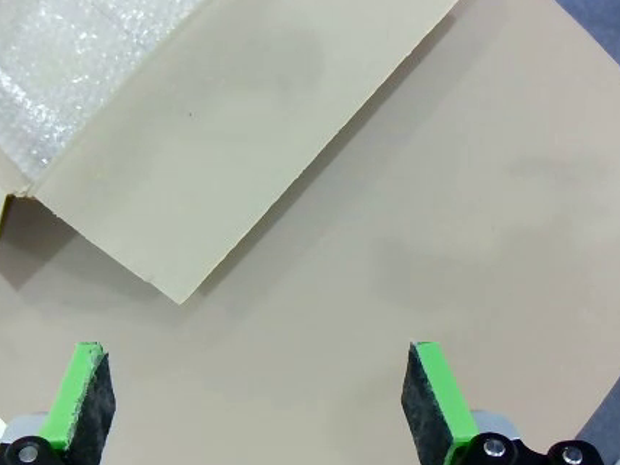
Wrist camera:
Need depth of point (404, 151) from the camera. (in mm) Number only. 399
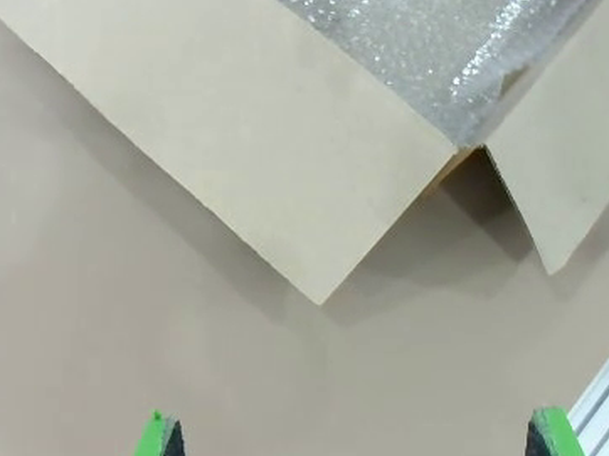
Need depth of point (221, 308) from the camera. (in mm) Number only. 397
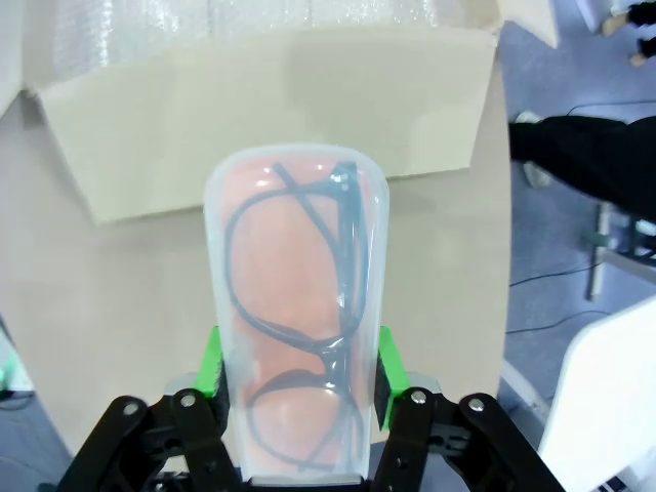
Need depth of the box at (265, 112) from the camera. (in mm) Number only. 246
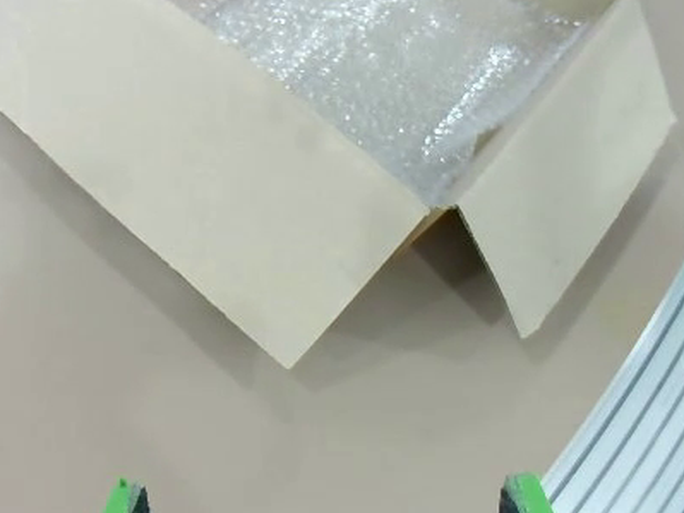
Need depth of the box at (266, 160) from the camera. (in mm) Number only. 342
